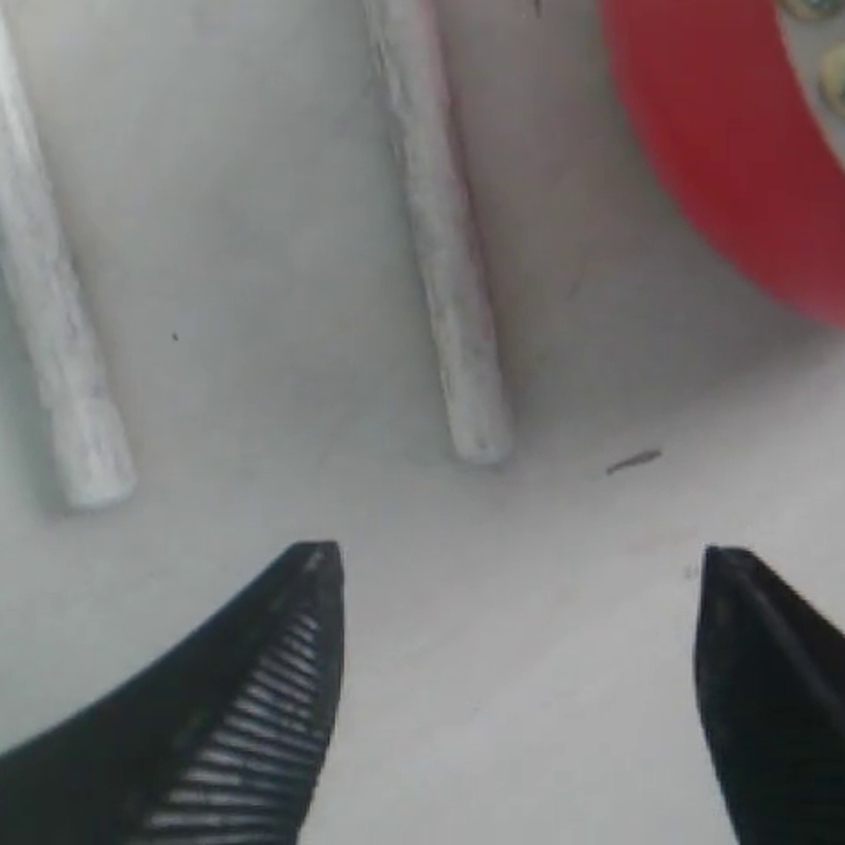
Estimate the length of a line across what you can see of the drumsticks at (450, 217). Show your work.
Physical span: about 1.4 cm
Endpoints: (411, 225), (473, 214)
Span in pixels = sqrt((473 - 411)^2 + (225 - 214)^2) = 63 px
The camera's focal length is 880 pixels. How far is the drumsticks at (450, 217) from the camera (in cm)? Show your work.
Distance = focal length * physical span / span in pixels = 880 * 1.4 / 63 = 19.6 cm
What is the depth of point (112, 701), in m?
0.077
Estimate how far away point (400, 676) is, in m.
0.212
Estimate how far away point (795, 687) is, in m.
0.085
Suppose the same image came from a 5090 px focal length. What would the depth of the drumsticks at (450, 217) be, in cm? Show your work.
Distance = focal length * physical span / span in pixels = 5090 * 1.4 / 63 = 113.1 cm
